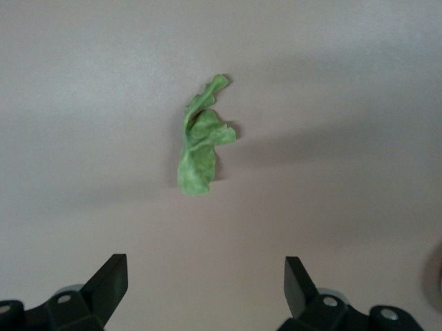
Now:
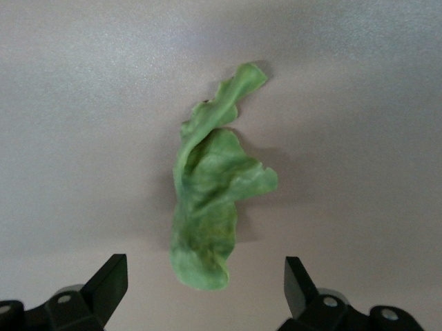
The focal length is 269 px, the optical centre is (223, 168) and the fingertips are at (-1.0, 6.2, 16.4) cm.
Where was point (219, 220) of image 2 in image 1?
[204, 155]
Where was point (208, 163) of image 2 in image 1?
[199, 125]
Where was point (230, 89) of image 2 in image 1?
[209, 87]
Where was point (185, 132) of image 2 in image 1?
[186, 110]
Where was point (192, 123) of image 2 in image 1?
[190, 105]
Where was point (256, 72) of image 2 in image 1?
[222, 78]
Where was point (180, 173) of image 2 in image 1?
[184, 129]
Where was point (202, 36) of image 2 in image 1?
[196, 61]
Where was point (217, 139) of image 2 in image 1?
[204, 114]
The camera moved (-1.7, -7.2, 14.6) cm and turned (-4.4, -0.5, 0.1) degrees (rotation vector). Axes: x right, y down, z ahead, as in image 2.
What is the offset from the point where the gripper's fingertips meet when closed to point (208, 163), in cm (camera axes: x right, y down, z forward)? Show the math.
In image 1: (199, 125)
Lens distortion: small
Corrected for the turn = (199, 125) rotated by (4.4, 0.5, -0.1) degrees = (201, 104)
Disparity in y = 104 - 163 = -59 px
Pixels from centre = 104 - 168 = -64 px
Depth = (focal length × move down - pixels from centre × move ahead) / disparity = (269 × (-7.2) - (-64) × 14.6) / (-59) = (-1936.8 - (-934.4)) / (-59) = -1002.4 / (-59) = 17.0 cm
Right of the camera = (x - centre x) × depth / focal length = (208 - 223) × 17.0 / 269 = -0.9 cm
Down from the camera = (y - centre y) × depth / focal length = (163 - 168) × 17.0 / 269 = -0.3 cm
From the fingertips = (right, down, depth) - fingertips = (-0.9, -0.3, 17.0) - (-1.0, 6.2, 16.4) = (0.1, -6.5, 0.6) cm
Between the fingers? no
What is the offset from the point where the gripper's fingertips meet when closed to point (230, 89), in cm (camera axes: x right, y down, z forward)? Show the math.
In image 1: (209, 87)
Lens distortion: small, but the parallax is too slight for a reliable depth
Depth by eye ≈ 15.0 cm
Right of the camera = (x - centre x) × depth / focal length = (230 - 223) × 15.0 / 269 = 0.4 cm
Down from the camera = (y - centre y) × depth / focal length = (89 - 168) × 15.0 / 269 = -4.4 cm
From the fingertips = (right, down, depth) - fingertips = (0.4, -4.4, 15.0) - (-1.0, 6.2, 16.4) = (1.4, -10.6, -1.4) cm
Between the fingers? no
